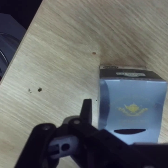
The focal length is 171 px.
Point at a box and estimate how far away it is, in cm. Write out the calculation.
Position in the image: (132, 97)
Opposite edges: (99, 103), (163, 107)
Size in the image = sqrt((163 - 99)^2 + (107 - 103)^2) = 64 px
Physical size: about 5.8 cm
Distance = focal length * physical size / size in the image = 171 * 5.8 / 64 = 15.5 cm
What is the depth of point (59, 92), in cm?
23.9
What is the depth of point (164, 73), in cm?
23.4
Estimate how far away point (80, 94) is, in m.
0.241
